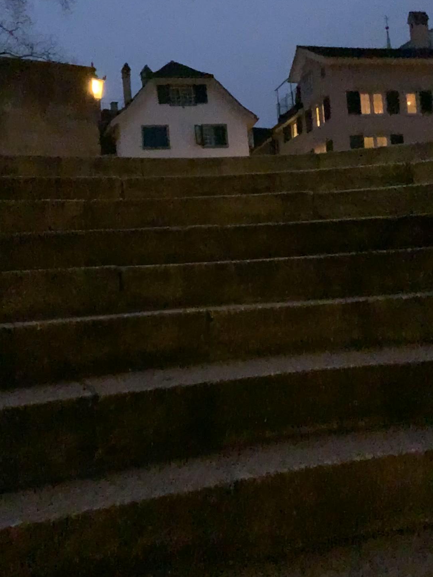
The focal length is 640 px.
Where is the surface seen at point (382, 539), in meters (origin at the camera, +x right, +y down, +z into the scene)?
(0.37, 0.56, 1.44)

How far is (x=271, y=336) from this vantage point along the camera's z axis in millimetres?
2116

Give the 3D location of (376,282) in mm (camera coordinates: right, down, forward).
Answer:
(619, -25, 2461)

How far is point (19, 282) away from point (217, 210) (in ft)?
3.63

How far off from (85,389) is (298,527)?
0.61 m

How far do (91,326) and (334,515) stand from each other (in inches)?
37.1

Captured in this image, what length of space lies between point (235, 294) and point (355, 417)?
72cm

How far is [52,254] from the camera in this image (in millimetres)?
2491

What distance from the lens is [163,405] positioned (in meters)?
1.67

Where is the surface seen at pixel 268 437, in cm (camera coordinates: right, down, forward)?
(14, 40, 173)

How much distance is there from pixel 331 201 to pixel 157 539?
7.35 ft

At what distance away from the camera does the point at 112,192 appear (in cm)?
311

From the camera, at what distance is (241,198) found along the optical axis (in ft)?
10.5

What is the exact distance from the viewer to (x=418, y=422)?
1.79 meters

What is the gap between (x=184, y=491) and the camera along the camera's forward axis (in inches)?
53.9

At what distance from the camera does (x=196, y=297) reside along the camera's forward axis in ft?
7.63

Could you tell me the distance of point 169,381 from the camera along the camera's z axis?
1720 millimetres

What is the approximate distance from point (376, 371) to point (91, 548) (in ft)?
3.11
